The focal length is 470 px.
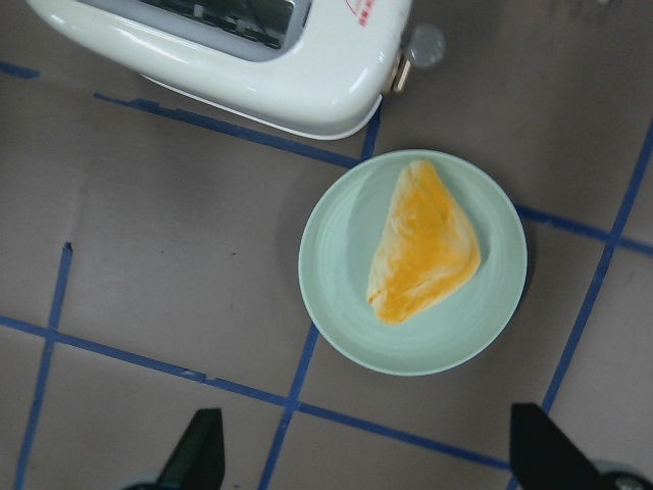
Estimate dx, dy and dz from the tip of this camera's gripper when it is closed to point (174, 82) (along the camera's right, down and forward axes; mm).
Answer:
(-104, -155, 119)

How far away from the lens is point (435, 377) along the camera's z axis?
1.481 feet

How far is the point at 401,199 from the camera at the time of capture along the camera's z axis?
0.405 meters

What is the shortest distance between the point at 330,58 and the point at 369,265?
211 millimetres

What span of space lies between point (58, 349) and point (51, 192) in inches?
5.98

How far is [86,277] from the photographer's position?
446 mm

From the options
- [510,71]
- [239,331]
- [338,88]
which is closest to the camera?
[338,88]

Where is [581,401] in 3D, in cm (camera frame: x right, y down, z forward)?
(24.0, 15.4, 45.4)

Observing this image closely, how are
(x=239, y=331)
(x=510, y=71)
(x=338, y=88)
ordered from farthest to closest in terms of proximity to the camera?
(x=239, y=331) > (x=510, y=71) > (x=338, y=88)

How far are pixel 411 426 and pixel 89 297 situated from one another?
0.334 m

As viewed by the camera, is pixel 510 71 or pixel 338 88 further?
pixel 510 71

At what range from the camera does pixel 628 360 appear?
448 mm

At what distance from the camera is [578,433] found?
18.05 inches

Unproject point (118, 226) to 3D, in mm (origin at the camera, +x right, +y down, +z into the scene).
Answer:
(-199, -15, 439)

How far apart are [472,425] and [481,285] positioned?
0.141 m

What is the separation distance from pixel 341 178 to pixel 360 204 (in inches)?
1.21

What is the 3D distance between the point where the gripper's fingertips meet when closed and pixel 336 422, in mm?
322

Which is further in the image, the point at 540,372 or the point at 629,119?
the point at 540,372

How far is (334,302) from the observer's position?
17.34 inches

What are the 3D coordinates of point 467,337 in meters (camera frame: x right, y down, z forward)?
(0.125, 0.088, 0.436)

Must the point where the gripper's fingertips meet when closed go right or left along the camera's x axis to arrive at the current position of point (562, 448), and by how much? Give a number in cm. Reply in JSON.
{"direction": "right", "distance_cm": 4.6}

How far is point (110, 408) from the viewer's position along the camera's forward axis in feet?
1.520

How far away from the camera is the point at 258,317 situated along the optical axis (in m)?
0.448

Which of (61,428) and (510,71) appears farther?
(61,428)

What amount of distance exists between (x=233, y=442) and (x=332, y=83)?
362mm

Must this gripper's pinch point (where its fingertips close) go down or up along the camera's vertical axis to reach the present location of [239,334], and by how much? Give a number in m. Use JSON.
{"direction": "down", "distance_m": 0.028}

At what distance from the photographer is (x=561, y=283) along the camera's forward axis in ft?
1.441
